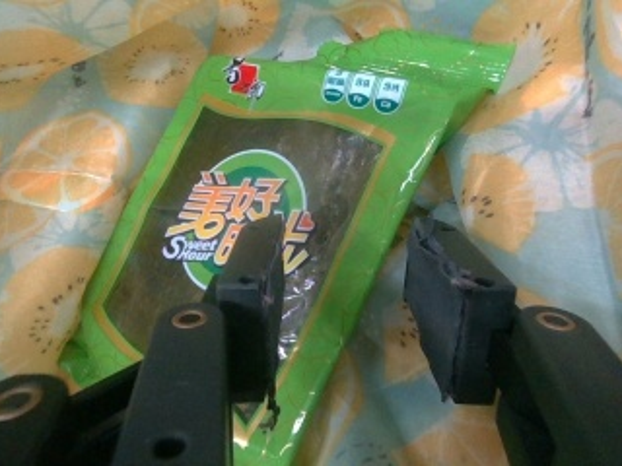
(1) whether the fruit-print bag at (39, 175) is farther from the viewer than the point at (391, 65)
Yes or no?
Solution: Yes.
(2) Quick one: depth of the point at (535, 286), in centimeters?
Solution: 8.0 cm.
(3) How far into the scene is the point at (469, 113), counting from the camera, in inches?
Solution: 4.6 in.
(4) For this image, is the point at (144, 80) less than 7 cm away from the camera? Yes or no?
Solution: No.
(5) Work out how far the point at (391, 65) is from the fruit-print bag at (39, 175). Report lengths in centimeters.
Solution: 13.2 cm.
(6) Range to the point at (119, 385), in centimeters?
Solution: 6.6 cm.
